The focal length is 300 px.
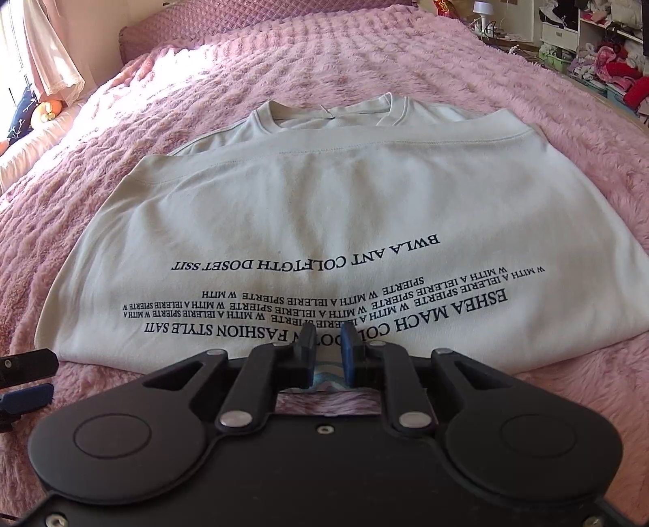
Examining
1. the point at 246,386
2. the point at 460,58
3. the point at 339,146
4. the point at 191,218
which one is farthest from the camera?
the point at 460,58

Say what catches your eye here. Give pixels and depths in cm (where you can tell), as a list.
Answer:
- pink fluffy bedspread (506, 73): 44.6 cm
- purple quilted headboard (243, 20): 137.8 cm
- small lamp (482, 8)
- cream T-shirt (324, 194): 21.2 cm
- pink curtain (53, 61)

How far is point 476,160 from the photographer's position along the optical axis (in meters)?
0.214

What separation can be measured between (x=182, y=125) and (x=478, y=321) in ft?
1.668

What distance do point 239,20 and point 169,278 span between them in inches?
78.88

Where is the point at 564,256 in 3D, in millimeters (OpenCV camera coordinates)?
(136, -4, 137)

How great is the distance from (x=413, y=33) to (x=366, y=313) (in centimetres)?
144.3

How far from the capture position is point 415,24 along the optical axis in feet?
3.600

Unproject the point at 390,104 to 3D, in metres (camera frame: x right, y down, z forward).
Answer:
(0.073, -0.194, 0.328)

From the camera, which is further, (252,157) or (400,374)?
(252,157)

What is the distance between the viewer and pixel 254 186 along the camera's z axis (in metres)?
0.236

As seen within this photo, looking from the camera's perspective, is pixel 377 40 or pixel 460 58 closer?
pixel 460 58

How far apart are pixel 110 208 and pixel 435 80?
498 mm

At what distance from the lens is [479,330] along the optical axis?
0.128 meters

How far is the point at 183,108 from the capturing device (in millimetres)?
526

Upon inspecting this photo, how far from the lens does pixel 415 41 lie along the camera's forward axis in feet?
2.791

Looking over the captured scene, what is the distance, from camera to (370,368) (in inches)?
3.62

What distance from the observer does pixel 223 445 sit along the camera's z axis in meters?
0.048
